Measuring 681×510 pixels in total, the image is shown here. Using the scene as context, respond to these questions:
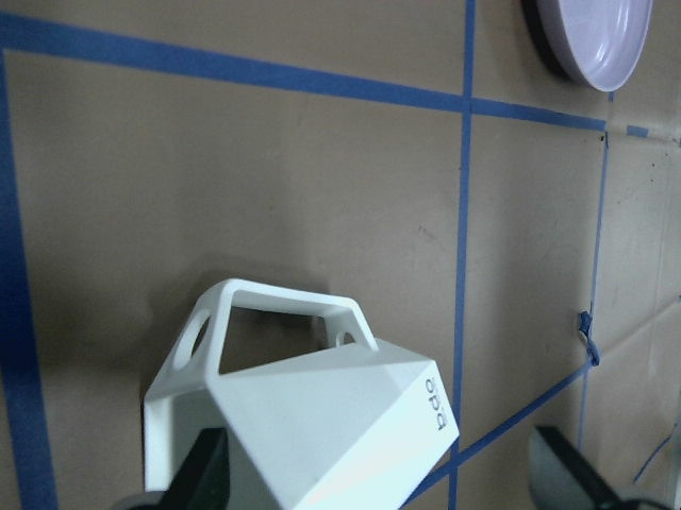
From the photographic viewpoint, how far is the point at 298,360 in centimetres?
16.7

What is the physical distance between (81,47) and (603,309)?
534mm

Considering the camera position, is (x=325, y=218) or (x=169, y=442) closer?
(x=169, y=442)

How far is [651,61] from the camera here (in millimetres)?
536

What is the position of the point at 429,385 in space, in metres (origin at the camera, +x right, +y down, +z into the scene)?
(0.032, 0.050, 0.189)

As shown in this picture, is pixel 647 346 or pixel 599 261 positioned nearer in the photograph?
pixel 599 261

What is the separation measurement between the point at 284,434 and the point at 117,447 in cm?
7.0

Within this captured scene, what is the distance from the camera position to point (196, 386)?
0.143m

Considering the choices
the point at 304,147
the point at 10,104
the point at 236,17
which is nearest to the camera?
the point at 10,104

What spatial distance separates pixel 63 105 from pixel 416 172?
6.81 inches

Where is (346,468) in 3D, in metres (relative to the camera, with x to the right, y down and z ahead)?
(0.000, 0.062, 0.143)

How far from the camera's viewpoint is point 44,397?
151mm

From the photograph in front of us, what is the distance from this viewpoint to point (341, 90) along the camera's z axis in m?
0.221

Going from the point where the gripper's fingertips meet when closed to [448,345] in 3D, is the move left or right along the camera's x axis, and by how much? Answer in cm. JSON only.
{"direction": "right", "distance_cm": 5.4}

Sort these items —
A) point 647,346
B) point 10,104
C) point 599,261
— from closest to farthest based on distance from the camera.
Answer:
point 10,104 < point 599,261 < point 647,346

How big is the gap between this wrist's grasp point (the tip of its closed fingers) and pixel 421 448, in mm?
25

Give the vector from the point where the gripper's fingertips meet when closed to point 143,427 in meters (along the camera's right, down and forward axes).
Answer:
(-0.084, 0.003, 0.014)

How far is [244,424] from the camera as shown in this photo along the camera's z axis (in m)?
0.134

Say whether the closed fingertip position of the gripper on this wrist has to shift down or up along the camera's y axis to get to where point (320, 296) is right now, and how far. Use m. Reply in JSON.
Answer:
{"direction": "up", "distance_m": 0.040}

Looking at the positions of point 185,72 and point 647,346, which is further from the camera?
point 647,346

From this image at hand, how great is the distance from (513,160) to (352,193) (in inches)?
6.34

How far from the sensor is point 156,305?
17.3 centimetres

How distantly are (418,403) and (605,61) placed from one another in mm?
371

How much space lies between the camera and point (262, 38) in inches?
7.46

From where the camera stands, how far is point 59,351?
0.152 m

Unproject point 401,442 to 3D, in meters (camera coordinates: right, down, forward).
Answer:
(0.019, 0.064, 0.167)
